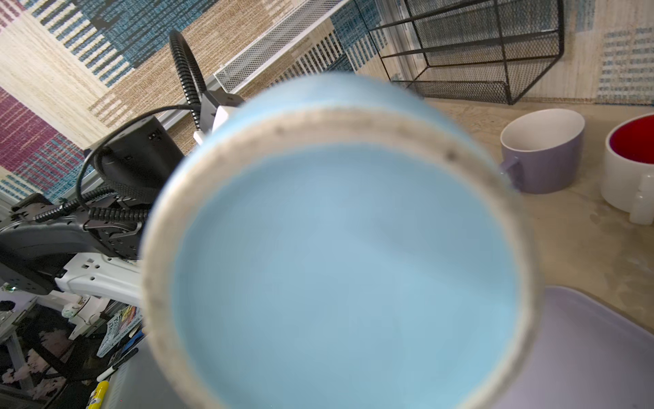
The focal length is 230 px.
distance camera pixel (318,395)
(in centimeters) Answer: 6.7
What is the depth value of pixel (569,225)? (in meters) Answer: 0.308
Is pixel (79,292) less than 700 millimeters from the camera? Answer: Yes
